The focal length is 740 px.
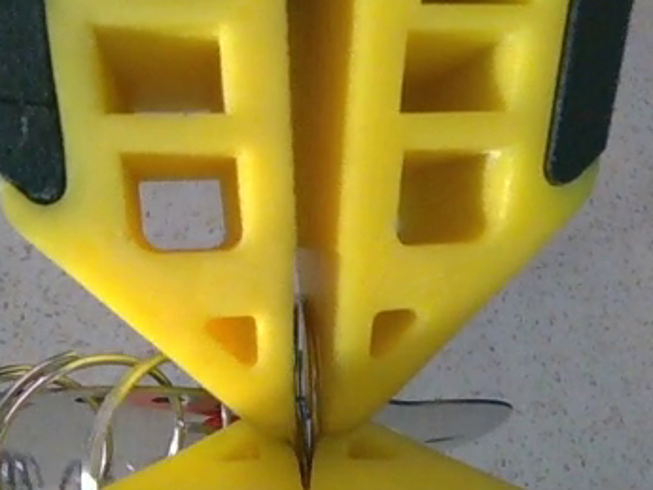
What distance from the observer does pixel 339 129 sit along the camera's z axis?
6.8 centimetres

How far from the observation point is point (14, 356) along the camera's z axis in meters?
0.316

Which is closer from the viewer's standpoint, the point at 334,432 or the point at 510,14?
the point at 510,14

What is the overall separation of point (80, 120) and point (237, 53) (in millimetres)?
14

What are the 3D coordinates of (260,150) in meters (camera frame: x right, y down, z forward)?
(-0.006, -0.008, 0.064)

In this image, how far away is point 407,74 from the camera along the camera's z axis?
0.071 m

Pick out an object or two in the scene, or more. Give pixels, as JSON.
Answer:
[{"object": "metal key blade", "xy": [455, 420]}]

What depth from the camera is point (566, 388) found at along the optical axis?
42.8 cm

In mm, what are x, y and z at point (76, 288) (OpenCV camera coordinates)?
(-114, 20, 336)

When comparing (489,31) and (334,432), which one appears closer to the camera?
(489,31)

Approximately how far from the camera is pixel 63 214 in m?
0.064

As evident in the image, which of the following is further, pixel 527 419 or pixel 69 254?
pixel 527 419

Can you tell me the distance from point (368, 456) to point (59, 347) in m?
0.272

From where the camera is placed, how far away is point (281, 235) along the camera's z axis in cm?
6.8

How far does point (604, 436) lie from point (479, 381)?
0.083 meters

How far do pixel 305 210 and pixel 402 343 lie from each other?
0.018m

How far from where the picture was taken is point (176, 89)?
7.1 cm

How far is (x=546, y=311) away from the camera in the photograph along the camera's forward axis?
1.452ft
